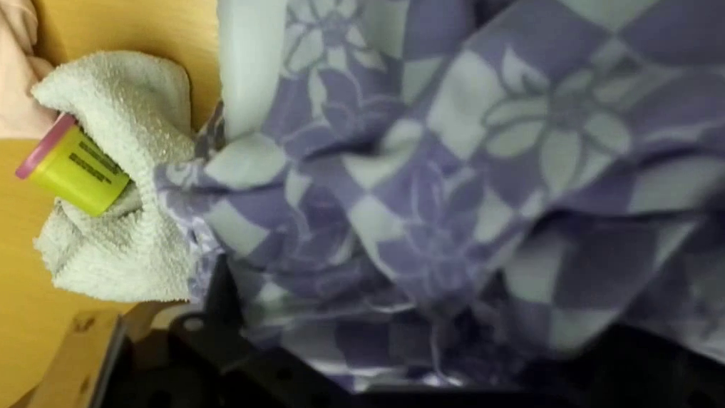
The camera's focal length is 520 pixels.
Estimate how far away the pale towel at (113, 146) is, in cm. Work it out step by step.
Physical size ≈ 15.5 cm
Edges: (112, 52), (115, 300)
Size in pixels = √((115 - 112)² + (300 - 52)²) = 248 px
Depth = focal length × physical size / size in pixels = 520 × 15.5 / 248 = 32.5 cm
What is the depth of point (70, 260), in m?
0.339
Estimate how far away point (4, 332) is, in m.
0.516
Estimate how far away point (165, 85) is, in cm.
31.9
